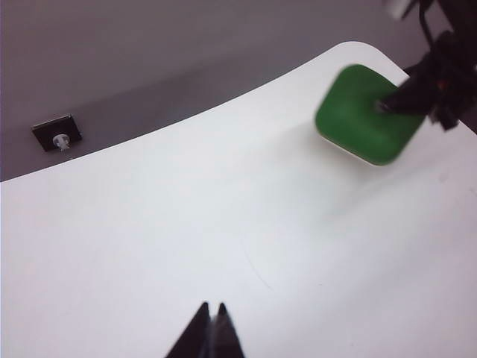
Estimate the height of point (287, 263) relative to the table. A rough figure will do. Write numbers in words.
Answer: Zero centimetres.
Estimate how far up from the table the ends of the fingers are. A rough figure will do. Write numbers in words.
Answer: Twenty-four centimetres.
